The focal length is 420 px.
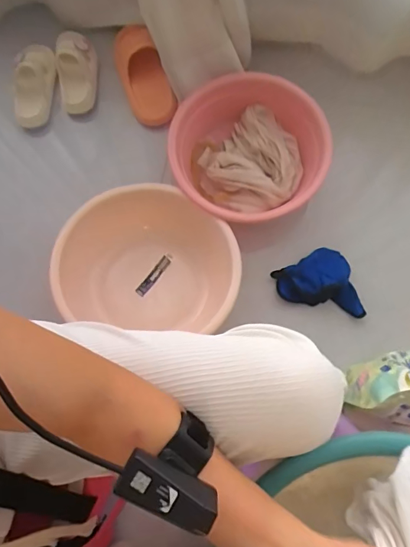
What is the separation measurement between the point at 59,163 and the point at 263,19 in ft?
3.10

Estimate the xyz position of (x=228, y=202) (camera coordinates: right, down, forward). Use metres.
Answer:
(0.048, -0.141, 0.846)

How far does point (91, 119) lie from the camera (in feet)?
3.01

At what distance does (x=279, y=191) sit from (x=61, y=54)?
21.14 inches

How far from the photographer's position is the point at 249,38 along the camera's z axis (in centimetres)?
83.9

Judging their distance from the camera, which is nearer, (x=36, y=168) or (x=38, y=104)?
(x=38, y=104)

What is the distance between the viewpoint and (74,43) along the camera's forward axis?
0.88m

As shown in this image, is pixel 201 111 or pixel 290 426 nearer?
pixel 290 426

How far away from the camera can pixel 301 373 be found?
35.9 centimetres

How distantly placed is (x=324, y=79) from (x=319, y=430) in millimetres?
862

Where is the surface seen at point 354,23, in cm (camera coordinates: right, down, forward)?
(29.6, -49.7, 84.1)

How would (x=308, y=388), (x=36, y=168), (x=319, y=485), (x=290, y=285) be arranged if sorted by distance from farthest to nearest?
(x=36, y=168), (x=290, y=285), (x=319, y=485), (x=308, y=388)

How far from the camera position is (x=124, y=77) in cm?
91.0

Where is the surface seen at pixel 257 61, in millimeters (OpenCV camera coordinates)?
(115, -466, 931)

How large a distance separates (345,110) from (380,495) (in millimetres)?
912

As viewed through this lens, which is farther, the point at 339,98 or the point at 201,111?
the point at 339,98

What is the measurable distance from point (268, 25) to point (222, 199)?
1.140 feet

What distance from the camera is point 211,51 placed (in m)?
0.78

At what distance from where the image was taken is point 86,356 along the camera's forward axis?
0.33 m

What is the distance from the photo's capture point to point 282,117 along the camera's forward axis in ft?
2.86

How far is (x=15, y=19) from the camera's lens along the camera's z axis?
97.3 centimetres

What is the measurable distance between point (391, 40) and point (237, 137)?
0.37 m

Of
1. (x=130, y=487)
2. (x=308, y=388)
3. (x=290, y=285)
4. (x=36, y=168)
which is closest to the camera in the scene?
(x=130, y=487)
